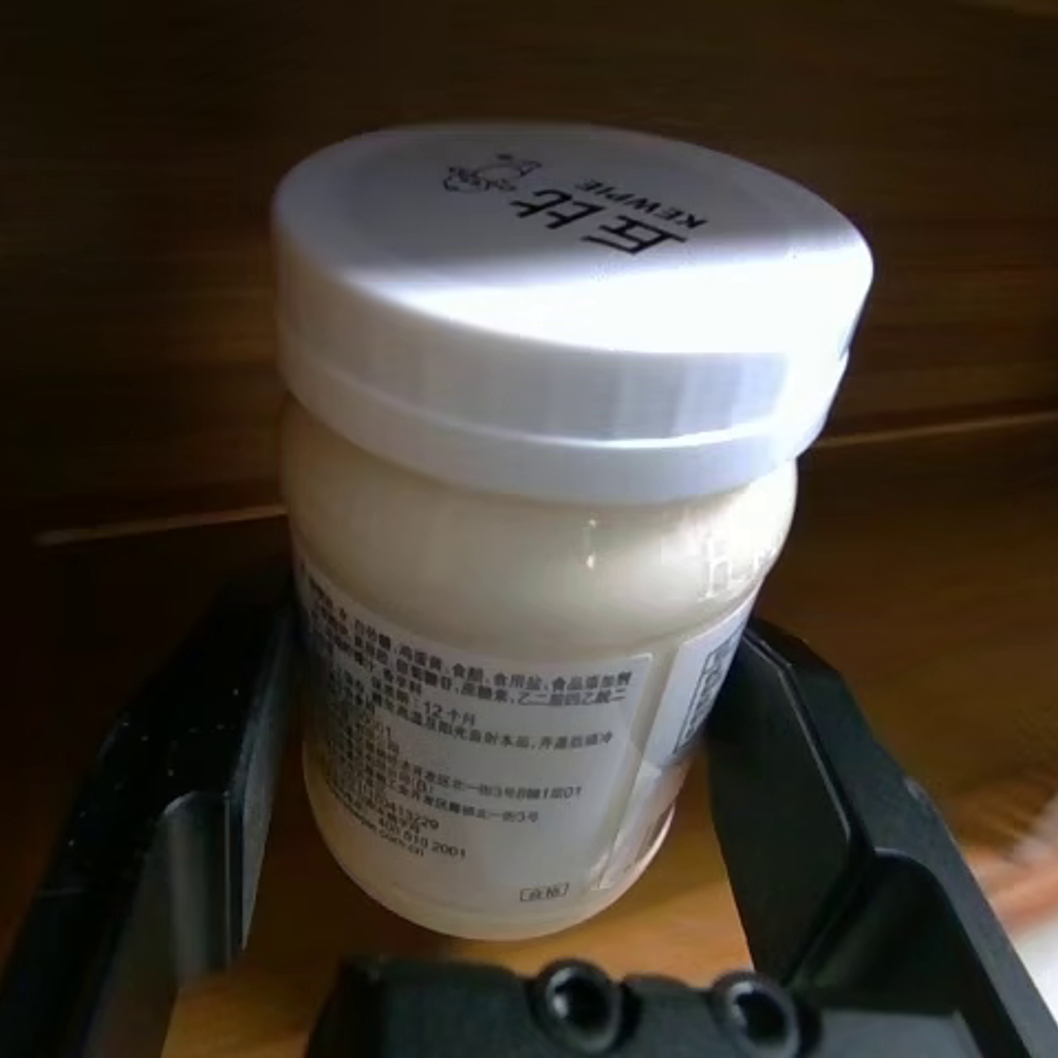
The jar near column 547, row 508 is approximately 43 millimetres in width.
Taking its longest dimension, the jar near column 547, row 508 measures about 88 millimetres.
